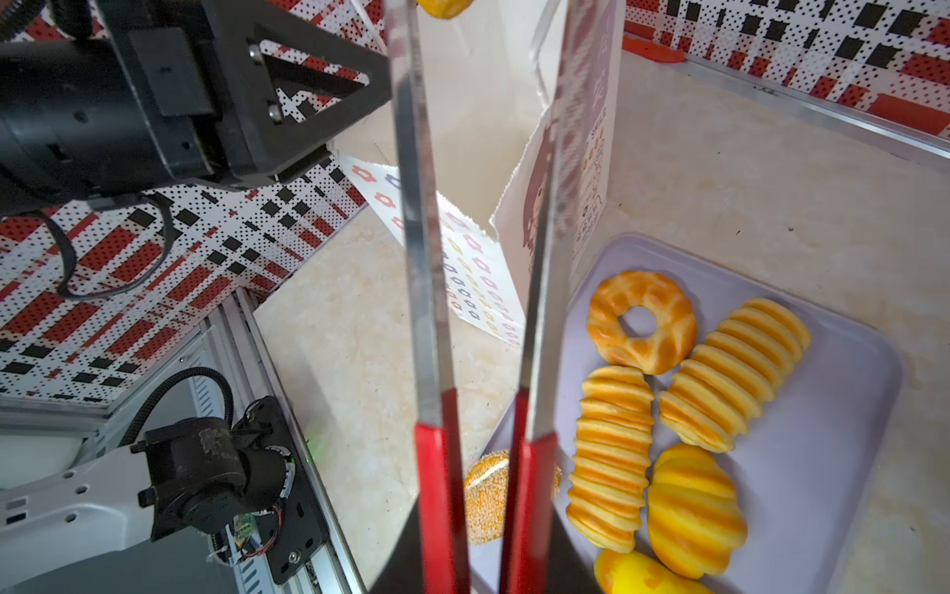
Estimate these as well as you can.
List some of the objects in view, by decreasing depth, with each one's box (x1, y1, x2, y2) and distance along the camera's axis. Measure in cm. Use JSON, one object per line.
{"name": "ridged yellow bread", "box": [587, 271, 697, 375], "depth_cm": 32.4}
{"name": "ridged yellow bread", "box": [566, 366, 654, 552], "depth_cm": 29.5}
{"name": "ridged yellow bread", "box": [659, 298, 811, 452], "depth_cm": 28.3}
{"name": "light purple tray", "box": [469, 234, 902, 594], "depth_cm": 28.0}
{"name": "ridged yellow bread", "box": [648, 444, 747, 579], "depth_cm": 25.2}

